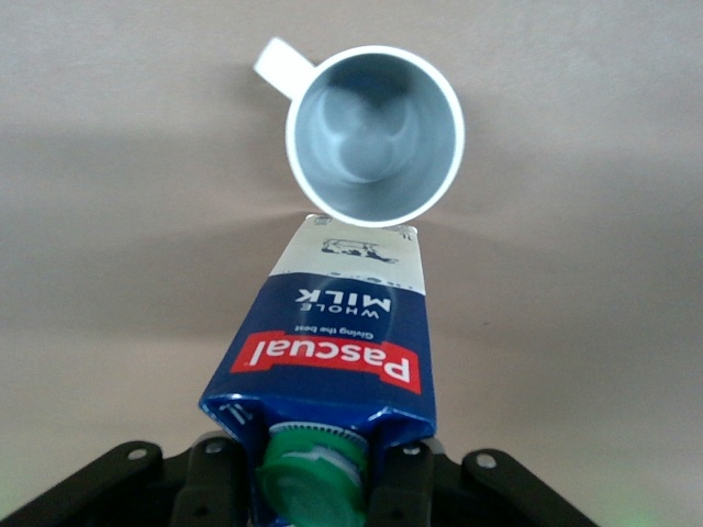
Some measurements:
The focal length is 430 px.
The spot at (189, 269) is it farther from camera than the spot at (314, 424)?
A. No
B. Yes
=> B.
Tell me how far into the scene the spot at (163, 245) sits, measured from the camera.
A. 66.5 cm
B. 14.6 cm
C. 31.1 cm
D. 6.8 cm
=> C.
Could you check if the spot at (570, 233) is closer to the camera than 40 cm?
A. Yes
B. No
=> A.
Please compute the straight-line distance between the spot at (189, 269) and the spot at (570, 233).
A. 7.0 cm
B. 18.0 cm
C. 28.7 cm
D. 11.2 cm
=> C.
I need to know if the spot at (627, 318) is closer than 80 cm to the camera.
A. No
B. Yes
=> B.
